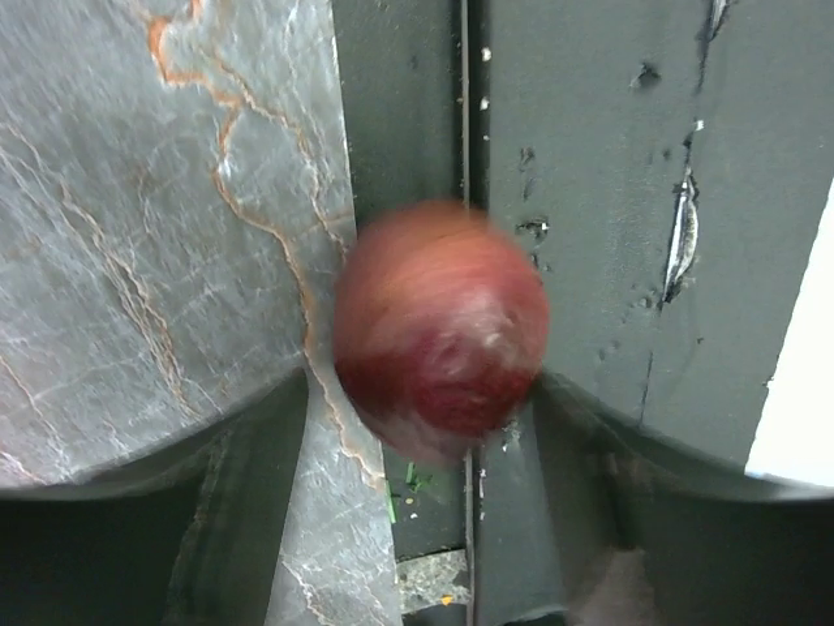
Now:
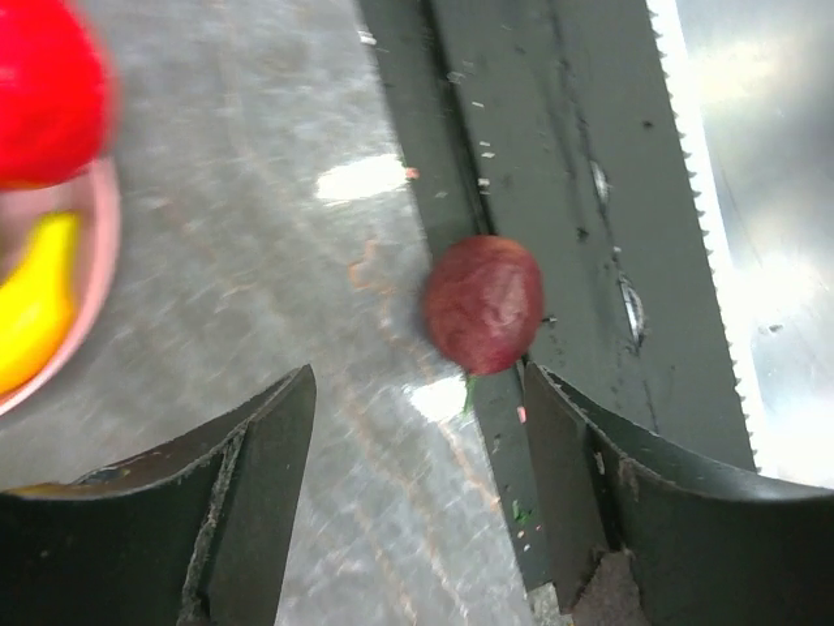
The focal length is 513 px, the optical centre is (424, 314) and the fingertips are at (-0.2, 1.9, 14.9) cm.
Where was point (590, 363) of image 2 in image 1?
[582, 311]
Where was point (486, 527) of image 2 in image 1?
[359, 505]
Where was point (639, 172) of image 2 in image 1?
out of view
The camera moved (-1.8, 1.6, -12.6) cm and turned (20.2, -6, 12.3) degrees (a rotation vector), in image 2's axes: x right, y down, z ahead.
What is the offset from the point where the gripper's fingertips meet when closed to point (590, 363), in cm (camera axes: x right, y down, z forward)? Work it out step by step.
Same point in image 1: (582, 311)
Lens distortion: small
Without the rotation = (582, 311) rotated by (-20.2, 6, -12.3) degrees = (669, 457)
Disparity in y = 457 - 363 = 94 px
Pixels from centre = 457 - 314 = 143 px
Depth = (focal length * move down - pixels from centre * move ahead) / disparity = (513 * 1.6 - 143 * (-12.6)) / 94 = (820.8 - (-1801.8)) / 94 = 2622.6 / 94 = 27.9 cm
Right of the camera = (x - centre x) * depth / focal length = (590 - 424) * 27.9 / 513 = 9.0 cm
Down from the camera = (y - centre y) * depth / focal length = (363 - 314) * 27.9 / 513 = 2.7 cm
Offset = (right, down, depth) - fingertips = (9.0, 2.7, 27.9) - (-0.2, 1.9, 14.9) = (9.2, 0.8, 13.0) cm
Between the fingers? no
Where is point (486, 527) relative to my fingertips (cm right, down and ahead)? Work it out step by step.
Same point in image 1: (359, 505)
Lens distortion: small
Without the rotation = (359, 505) rotated by (-20.2, 6, -12.3) degrees = (479, 758)
Disparity in y = 758 - 527 = 231 px
Pixels from centre = 758 - 314 = 444 px
Depth = (focal length * move down - pixels from centre * move ahead) / disparity = (513 * 1.6 - 444 * (-12.6)) / 231 = (820.8 - (-5594.4)) / 231 = 6415.2 / 231 = 27.8 cm
Right of the camera = (x - centre x) * depth / focal length = (486 - 424) * 27.8 / 513 = 3.4 cm
Down from the camera = (y - centre y) * depth / focal length = (527 - 314) * 27.8 / 513 = 11.5 cm
Offset = (right, down, depth) - fingertips = (3.4, 11.5, 27.8) - (-0.2, 1.9, 14.9) = (3.6, 9.6, 12.9) cm
Between the fingers? no
